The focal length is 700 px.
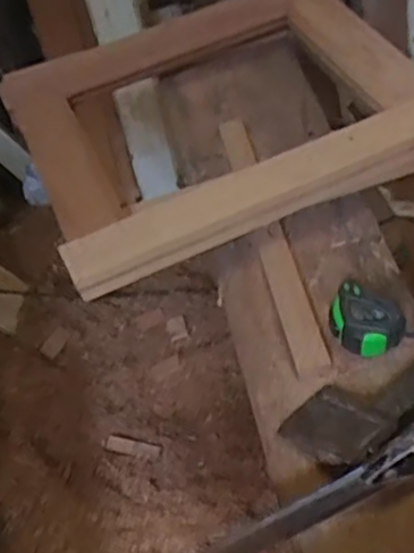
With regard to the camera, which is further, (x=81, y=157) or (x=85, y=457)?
(x=85, y=457)

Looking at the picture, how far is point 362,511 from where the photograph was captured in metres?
0.61

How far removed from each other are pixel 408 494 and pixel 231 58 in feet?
2.13

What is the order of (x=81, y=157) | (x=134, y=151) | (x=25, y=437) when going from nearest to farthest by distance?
(x=81, y=157) < (x=25, y=437) < (x=134, y=151)

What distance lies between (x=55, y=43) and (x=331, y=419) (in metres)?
1.10

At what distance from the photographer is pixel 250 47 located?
3.280ft

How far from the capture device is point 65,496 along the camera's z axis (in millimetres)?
1210

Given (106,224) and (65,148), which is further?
(65,148)

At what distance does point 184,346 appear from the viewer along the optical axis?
1.39 m

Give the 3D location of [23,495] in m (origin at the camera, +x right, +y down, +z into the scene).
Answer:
(-0.314, 0.375, 1.202)

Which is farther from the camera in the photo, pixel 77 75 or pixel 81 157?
pixel 77 75

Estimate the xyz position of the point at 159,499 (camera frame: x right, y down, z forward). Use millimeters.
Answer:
(-84, 388, 1207)

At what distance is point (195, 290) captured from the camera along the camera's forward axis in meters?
1.50

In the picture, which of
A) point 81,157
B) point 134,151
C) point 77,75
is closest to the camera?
point 81,157

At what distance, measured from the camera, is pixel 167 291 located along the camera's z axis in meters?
1.50

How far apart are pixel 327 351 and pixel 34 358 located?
2.770 ft

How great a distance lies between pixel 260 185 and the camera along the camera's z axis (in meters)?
0.78

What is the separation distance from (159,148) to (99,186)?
77.4cm

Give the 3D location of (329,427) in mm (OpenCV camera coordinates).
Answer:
(116, 143, 651)

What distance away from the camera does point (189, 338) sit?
1.39m

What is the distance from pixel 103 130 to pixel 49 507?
781 mm

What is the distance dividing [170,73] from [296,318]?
17.83 inches

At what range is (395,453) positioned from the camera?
56.9 cm
